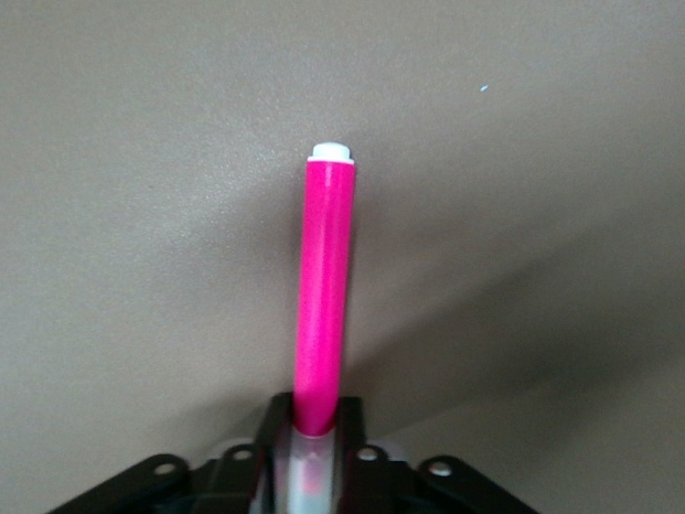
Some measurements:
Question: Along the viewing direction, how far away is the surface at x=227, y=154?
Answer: It's 0.138 m away.

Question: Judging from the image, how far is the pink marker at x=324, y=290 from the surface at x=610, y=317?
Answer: It comes to 0.103 m.

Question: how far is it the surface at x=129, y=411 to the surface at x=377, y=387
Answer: Close to 0.090 m.

